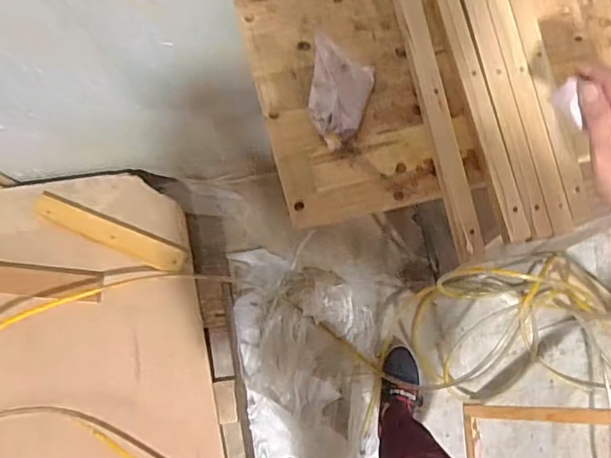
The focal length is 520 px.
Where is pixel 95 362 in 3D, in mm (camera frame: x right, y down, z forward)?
(-414, 284, 1160)

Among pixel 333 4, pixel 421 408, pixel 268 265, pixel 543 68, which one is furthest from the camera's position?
pixel 268 265

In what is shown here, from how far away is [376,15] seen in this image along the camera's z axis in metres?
0.53

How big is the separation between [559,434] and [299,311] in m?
0.71

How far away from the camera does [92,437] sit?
112.1 cm

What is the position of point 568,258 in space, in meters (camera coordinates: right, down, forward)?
(0.656, 0.071, 1.212)

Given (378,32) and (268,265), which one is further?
(268,265)

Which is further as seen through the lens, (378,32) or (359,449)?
(359,449)

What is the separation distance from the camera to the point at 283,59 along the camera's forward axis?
0.53m

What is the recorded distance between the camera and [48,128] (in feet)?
3.68

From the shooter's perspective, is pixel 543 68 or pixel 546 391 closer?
pixel 543 68

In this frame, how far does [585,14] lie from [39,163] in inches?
43.08

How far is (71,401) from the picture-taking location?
114.4cm

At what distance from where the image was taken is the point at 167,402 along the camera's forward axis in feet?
3.73

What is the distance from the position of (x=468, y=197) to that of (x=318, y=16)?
0.23m

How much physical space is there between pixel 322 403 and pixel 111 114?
2.400 feet

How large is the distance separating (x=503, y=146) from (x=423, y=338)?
2.792 ft

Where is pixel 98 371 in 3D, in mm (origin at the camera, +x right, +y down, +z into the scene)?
(-408, 301, 1156)

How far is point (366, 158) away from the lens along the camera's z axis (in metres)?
0.50

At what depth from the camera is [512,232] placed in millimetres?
456

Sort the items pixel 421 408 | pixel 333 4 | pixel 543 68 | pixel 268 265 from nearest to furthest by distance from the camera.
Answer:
1. pixel 543 68
2. pixel 333 4
3. pixel 421 408
4. pixel 268 265

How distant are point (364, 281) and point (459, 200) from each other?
820 millimetres

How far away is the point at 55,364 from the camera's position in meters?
1.17
